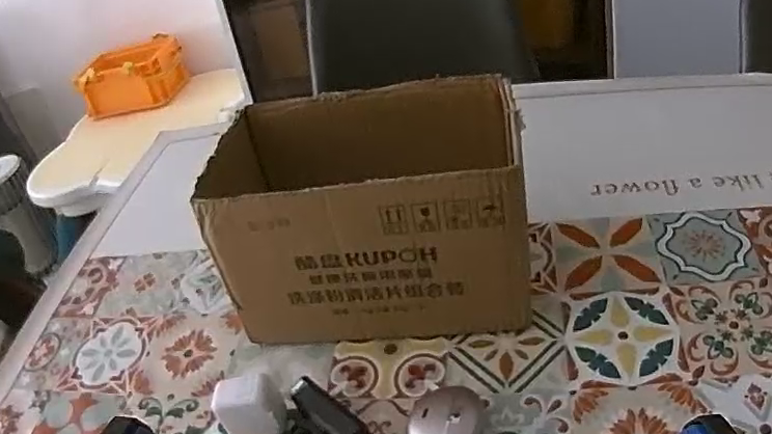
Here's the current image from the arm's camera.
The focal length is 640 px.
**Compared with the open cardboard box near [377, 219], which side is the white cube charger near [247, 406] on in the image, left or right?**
left

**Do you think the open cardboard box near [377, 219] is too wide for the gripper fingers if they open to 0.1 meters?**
yep

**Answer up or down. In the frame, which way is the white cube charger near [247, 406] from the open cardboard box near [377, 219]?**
down

